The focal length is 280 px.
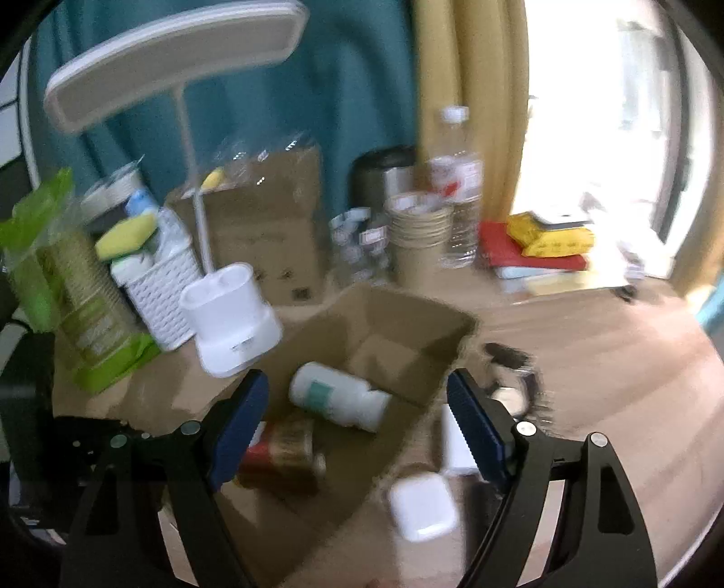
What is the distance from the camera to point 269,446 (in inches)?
6.23

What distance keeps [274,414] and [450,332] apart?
0.561ft

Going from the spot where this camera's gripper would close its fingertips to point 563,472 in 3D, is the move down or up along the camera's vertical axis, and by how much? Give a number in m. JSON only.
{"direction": "down", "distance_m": 0.017}

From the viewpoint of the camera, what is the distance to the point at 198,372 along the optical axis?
0.28 metres

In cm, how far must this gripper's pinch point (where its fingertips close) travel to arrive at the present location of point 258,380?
4.9

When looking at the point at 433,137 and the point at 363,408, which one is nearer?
the point at 363,408

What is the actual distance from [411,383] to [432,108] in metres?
0.33

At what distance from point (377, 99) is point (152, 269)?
339 mm

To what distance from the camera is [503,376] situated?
9.63 inches

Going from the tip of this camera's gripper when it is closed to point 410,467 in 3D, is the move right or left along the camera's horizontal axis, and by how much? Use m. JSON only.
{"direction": "right", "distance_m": 0.041}

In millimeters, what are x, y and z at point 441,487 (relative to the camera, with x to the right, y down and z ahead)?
(60, 137, 159)

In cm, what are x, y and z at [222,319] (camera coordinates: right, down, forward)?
(-15.0, 2.7, 28.5)

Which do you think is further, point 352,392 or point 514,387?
point 514,387

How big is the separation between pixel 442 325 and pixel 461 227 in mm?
177

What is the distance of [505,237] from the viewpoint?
1.230 feet

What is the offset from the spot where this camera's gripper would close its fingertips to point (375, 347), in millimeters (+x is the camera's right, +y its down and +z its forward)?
(17, 17, 158)

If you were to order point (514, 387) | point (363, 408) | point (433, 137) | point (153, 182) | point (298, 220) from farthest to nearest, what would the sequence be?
1. point (153, 182)
2. point (433, 137)
3. point (298, 220)
4. point (514, 387)
5. point (363, 408)

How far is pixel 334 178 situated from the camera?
370mm

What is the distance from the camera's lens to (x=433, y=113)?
0.29m

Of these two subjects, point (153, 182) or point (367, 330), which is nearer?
point (367, 330)

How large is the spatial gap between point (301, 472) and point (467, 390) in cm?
12.3

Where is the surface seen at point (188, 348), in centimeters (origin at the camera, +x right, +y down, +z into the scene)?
(-21.4, 6.8, 30.4)

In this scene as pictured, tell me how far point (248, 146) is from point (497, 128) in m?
0.34

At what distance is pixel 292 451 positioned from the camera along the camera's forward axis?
15.6 centimetres

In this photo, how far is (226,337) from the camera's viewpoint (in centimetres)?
29.8

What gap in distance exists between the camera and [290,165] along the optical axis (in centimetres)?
31.1

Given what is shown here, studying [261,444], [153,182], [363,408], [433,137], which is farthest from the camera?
[153,182]
